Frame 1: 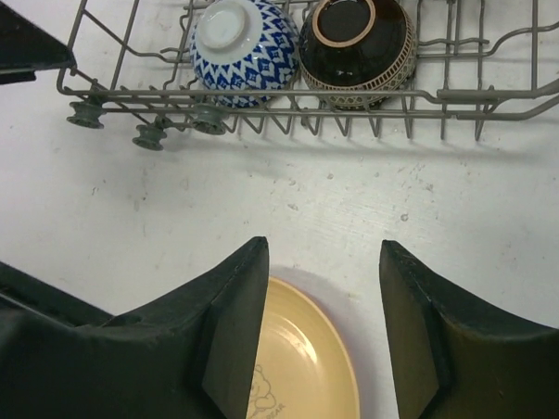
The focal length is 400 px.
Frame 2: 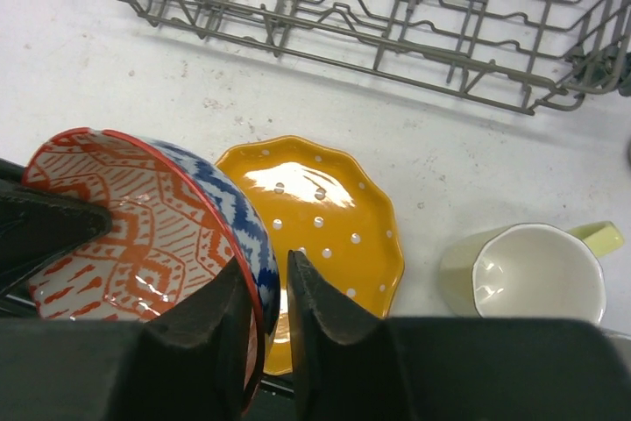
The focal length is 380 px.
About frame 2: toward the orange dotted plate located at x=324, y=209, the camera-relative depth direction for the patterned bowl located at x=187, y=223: farther
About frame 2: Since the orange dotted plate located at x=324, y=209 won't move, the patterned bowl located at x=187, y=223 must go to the right in the image to meet it.
